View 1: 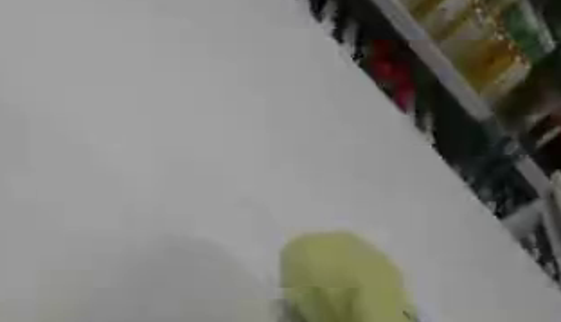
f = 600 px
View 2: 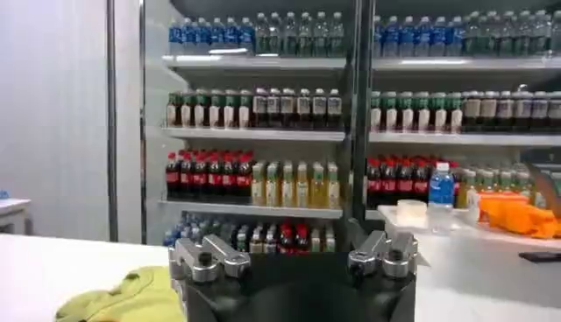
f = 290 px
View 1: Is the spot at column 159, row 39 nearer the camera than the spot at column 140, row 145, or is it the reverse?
the spot at column 140, row 145

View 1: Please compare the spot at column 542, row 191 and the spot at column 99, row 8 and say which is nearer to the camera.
the spot at column 99, row 8

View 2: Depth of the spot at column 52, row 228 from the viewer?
85.2 inches

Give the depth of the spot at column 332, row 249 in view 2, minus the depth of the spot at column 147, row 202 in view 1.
42.9 inches

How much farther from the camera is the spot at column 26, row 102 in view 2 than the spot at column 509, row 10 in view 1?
32.8 inches

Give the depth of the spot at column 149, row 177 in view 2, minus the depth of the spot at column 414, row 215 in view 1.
34.9 inches

